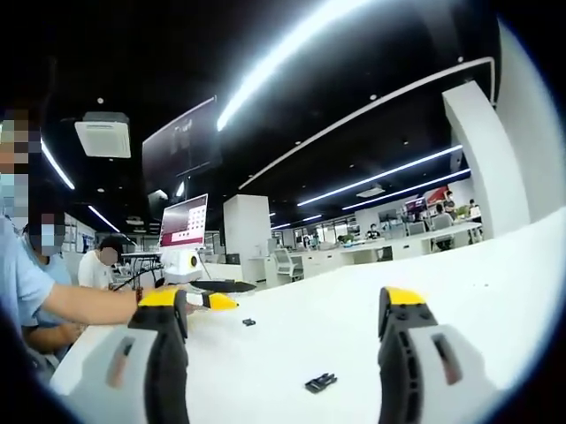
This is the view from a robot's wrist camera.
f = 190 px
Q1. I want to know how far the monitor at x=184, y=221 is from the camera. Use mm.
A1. 800

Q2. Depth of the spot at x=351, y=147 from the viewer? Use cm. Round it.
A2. 357

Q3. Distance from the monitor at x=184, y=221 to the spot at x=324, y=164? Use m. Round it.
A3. 3.89

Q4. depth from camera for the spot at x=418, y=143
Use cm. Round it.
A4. 330

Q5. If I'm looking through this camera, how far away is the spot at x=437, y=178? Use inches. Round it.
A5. 181

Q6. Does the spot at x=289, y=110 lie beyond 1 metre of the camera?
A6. Yes.

